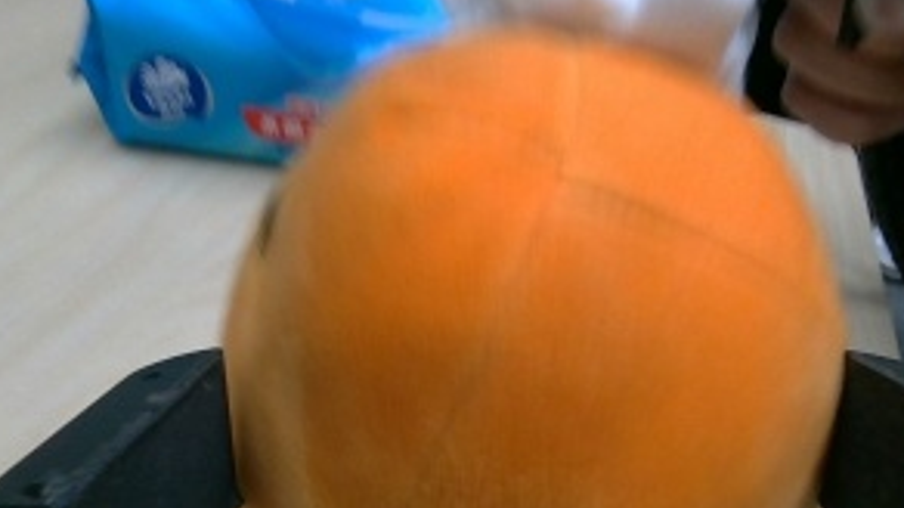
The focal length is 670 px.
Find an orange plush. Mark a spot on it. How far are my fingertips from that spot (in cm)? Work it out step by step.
Where the fingertips would meet: at (524, 379), depth ≈ 11.4 cm
Orange plush: at (534, 326), depth ≈ 6.6 cm
Ahead = object depth - fingertip depth = 6.6 - 11.4 = -4.8 cm
Right of the fingertips ≈ -0.3 cm
Down from the fingertips ≈ -0.8 cm
Total distance = √(ahead² + right² + down²) = √((-4.8)² + (-0.3)² + (-0.8)²) = 4.9 cm
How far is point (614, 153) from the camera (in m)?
0.071
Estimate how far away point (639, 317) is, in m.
0.068
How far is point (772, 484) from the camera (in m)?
0.082
